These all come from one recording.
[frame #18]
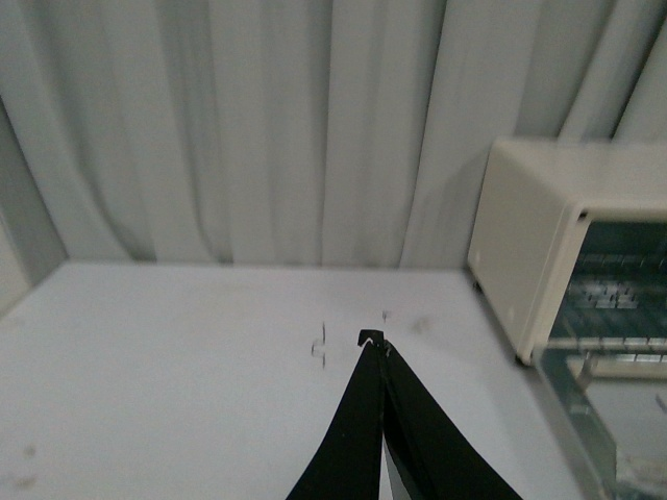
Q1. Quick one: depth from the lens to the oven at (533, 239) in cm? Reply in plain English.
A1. From the viewpoint of this photo, the oven at (533, 239) is 40.5 centimetres away.

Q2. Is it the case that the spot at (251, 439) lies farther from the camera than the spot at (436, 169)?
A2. No.

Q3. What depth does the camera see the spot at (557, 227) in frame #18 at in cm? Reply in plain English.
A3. From where the picture was taken, the spot at (557, 227) in frame #18 is about 36.4 centimetres away.

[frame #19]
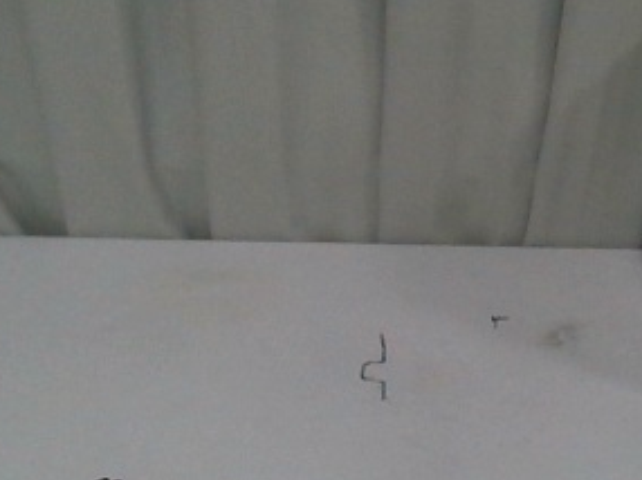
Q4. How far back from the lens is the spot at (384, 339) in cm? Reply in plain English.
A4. Along the camera's viewing axis, the spot at (384, 339) is 58.9 centimetres out.

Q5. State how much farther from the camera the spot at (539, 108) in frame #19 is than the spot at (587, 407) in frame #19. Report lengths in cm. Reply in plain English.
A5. How much farther the spot at (539, 108) in frame #19 is than the spot at (587, 407) in frame #19 from the camera: 10.7 centimetres.

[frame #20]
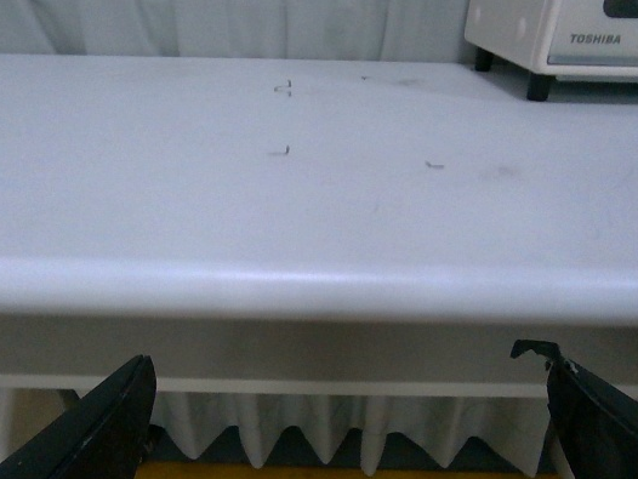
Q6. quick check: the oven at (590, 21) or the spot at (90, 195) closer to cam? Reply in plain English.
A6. Of the oven at (590, 21) and the spot at (90, 195), the camera is closer to the spot at (90, 195).

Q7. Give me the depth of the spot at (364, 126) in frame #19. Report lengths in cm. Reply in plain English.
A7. The spot at (364, 126) in frame #19 lies at roughly 64.4 centimetres from the camera.

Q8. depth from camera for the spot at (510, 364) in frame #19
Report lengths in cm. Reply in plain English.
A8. The distance between the lens and the spot at (510, 364) in frame #19 is 55.9 centimetres.

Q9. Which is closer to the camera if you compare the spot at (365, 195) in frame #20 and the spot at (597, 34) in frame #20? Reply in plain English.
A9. Looking at the spot at (365, 195) in frame #20 and the spot at (597, 34) in frame #20, the camera sits closer to the spot at (365, 195) in frame #20.

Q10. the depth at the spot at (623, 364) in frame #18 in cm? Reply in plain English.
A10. The depth at the spot at (623, 364) in frame #18 is 40.4 centimetres.

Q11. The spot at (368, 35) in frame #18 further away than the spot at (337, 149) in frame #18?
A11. No.

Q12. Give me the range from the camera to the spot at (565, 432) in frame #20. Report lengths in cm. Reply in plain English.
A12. The spot at (565, 432) in frame #20 sits 9.3 centimetres from the camera.

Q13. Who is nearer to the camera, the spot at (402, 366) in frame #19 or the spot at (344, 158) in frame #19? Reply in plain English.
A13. Between the spot at (402, 366) in frame #19 and the spot at (344, 158) in frame #19, the lens is nearest to the spot at (402, 366) in frame #19.

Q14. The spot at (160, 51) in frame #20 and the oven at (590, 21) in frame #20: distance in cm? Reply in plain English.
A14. Between the spot at (160, 51) in frame #20 and the oven at (590, 21) in frame #20, the distance is 46.5 centimetres.

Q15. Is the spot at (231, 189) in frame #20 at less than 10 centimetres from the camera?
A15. No.

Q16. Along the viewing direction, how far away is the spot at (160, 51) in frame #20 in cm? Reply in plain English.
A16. Looking through the camera, the spot at (160, 51) in frame #20 is about 60.0 centimetres away.

